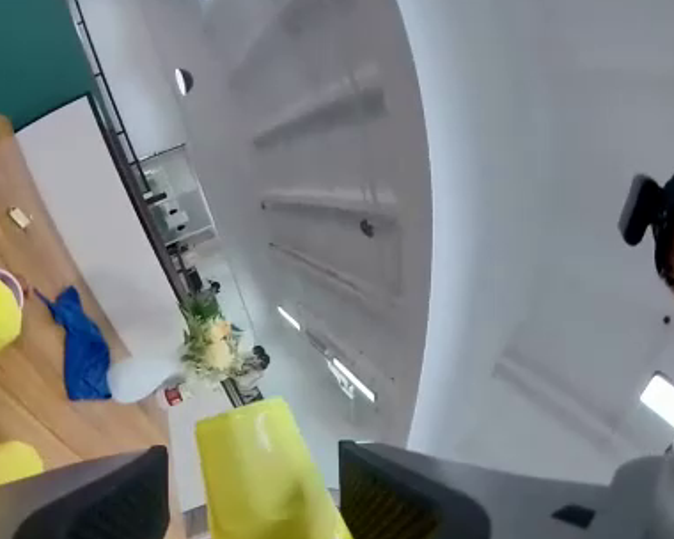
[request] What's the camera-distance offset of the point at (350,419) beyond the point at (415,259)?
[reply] The front-to-back separation from the point at (415,259) back to the point at (350,419) is 3.39 metres.
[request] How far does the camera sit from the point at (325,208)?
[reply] The camera depth at the point at (325,208) is 4.09 metres.
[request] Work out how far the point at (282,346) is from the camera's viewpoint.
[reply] From the viewpoint of this photo, the point at (282,346) is 6.10 metres away.
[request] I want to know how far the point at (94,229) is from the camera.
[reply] The distance between the lens and the point at (94,229) is 0.50 metres.
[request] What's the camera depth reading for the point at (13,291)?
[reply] The camera depth at the point at (13,291) is 0.17 metres.
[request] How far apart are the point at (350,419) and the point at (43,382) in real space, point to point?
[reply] Between the point at (350,419) and the point at (43,382), the distance is 5.53 metres.
